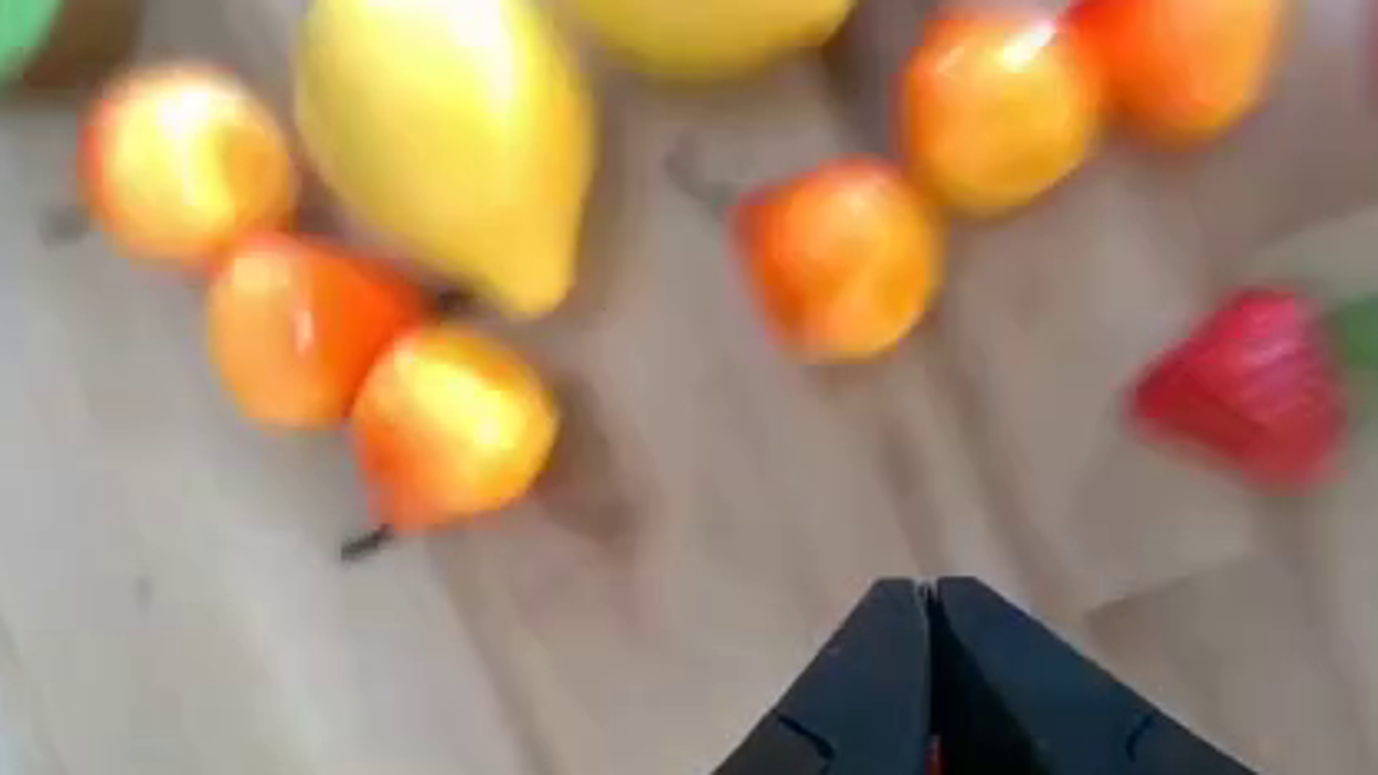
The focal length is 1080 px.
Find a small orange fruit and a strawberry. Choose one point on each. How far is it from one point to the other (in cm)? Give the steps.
Small orange fruit: at (836, 230), depth ≈ 16.4 cm
Strawberry: at (1286, 369), depth ≈ 16.4 cm
Difference across the image ≈ 7.2 cm
Depth difference = 16.4 - 16.4 = 0.0 cm
Distance = √(difference across the image² + depth difference²) = √(7.2² + 0.0²) = 7.2 cm
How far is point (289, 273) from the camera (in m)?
0.166
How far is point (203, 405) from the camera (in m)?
0.193
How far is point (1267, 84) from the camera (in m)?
0.188
